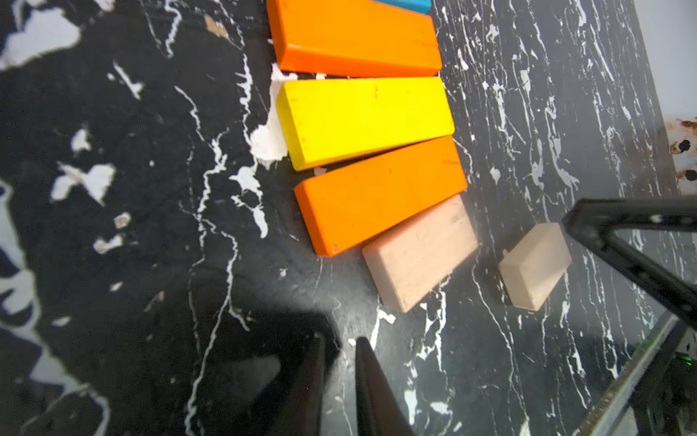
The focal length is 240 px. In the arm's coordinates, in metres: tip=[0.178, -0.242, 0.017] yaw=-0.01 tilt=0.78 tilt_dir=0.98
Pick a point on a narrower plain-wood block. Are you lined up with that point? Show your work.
Narrower plain-wood block: at (412, 256)
Going straight down, the gripper lands at: (332, 344)
Gap right in the image ≈ 0.030 m
Gap up in the image ≈ 0.034 m
Image right, in the arm's axes = (cos(yaw), sin(yaw)) = (cos(-0.01), sin(-0.01)) = (1.000, -0.010)
Image up, in the arm's axes = (-sin(yaw), cos(yaw)) = (0.010, 1.000)
Move = gap right · image right + gap up · image up = 0.030 · (1.000, -0.010) + 0.034 · (0.010, 1.000) = (0.030, 0.034) m
Target = tip + move = (0.178, -0.242) + (0.030, 0.034) = (0.208, -0.208) m
Length of the move = √(0.030² + 0.034²) = 0.045 m
Lined up (within 0.02 m)? 0.045 ≥ 0.02, so no
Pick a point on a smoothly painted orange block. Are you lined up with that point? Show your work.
Smoothly painted orange block: at (366, 196)
Going straight down, the gripper lands at: (332, 344)
Gap right in the image ≈ 0.006 m
Gap up in the image ≈ 0.057 m
Image right, in the arm's axes = (cos(yaw), sin(yaw)) = (cos(-0.01), sin(-0.01)) = (1.000, -0.010)
Image up, in the arm's axes = (-sin(yaw), cos(yaw)) = (0.010, 1.000)
Move = gap right · image right + gap up · image up = 0.006 · (1.000, -0.010) + 0.057 · (0.010, 1.000) = (0.007, 0.057) m
Target = tip + move = (0.178, -0.242) + (0.007, 0.057) = (0.185, -0.185) m
Length of the move = √(0.007² + 0.057²) = 0.057 m
Lined up (within 0.02 m)? 0.057 ≥ 0.02, so no
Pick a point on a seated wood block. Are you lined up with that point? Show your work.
Seated wood block: at (533, 267)
Going straight down, the gripper lands at: (332, 344)
Gap right in the image ≈ 0.128 m
Gap up in the image ≈ 0.028 m
Image right, in the arm's axes = (cos(yaw), sin(yaw)) = (cos(-0.01), sin(-0.01)) = (1.000, -0.010)
Image up, in the arm's axes = (-sin(yaw), cos(yaw)) = (0.010, 1.000)
Move = gap right · image right + gap up · image up = 0.128 · (1.000, -0.010) + 0.028 · (0.010, 1.000) = (0.128, 0.027) m
Target = tip + move = (0.178, -0.242) + (0.128, 0.027) = (0.306, -0.215) m
Length of the move = √(0.128² + 0.027²) = 0.131 m
Lined up (within 0.02 m)? 0.131 ≥ 0.02, so no
